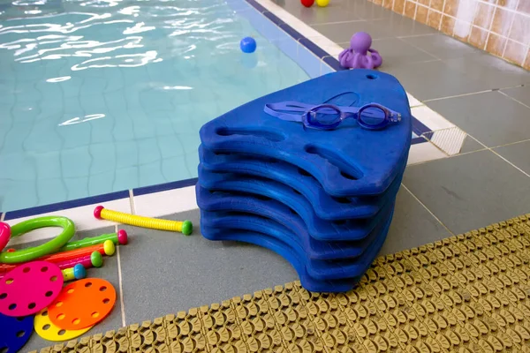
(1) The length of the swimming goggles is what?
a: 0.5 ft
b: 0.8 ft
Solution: b
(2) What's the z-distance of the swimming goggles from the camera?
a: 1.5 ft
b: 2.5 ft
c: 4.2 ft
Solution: c
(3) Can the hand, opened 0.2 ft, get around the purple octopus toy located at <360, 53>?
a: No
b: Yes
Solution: a
